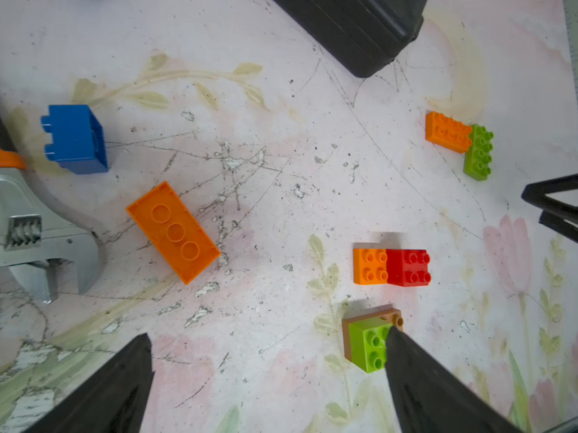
| which closer to hand, the adjustable wrench or the green square brick at (476, 166) | The adjustable wrench. |
| fingertip move to the blue brick at (76, 149) | 4.4 in left, 2.1 in up and 3.1 in forward. |
| the orange brick at (158, 211) separation from fingertips | 4.7 in. |
